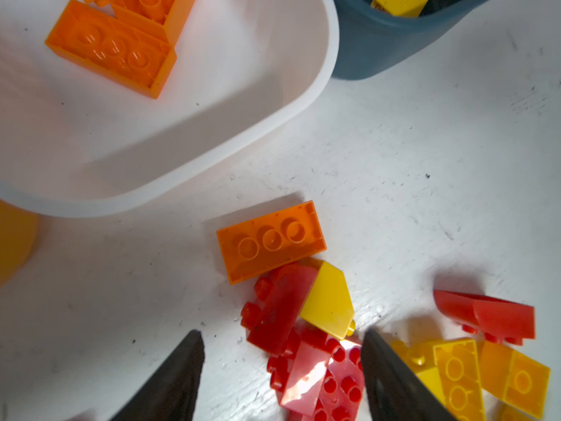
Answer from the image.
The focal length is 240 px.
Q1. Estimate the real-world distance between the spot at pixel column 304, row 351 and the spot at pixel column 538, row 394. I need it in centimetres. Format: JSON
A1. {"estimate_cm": 17.2}

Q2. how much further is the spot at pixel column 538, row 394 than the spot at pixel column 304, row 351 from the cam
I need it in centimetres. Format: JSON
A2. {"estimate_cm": 3.4}

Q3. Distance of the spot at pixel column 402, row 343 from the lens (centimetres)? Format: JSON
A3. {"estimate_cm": 16.2}

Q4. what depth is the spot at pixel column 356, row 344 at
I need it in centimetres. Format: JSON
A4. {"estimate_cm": 14.5}

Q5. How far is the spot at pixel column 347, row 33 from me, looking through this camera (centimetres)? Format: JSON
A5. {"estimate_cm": 13.0}

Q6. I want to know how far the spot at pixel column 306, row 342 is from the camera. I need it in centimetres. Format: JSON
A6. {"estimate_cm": 13.0}

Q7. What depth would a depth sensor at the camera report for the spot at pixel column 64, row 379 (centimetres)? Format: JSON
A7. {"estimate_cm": 13.4}

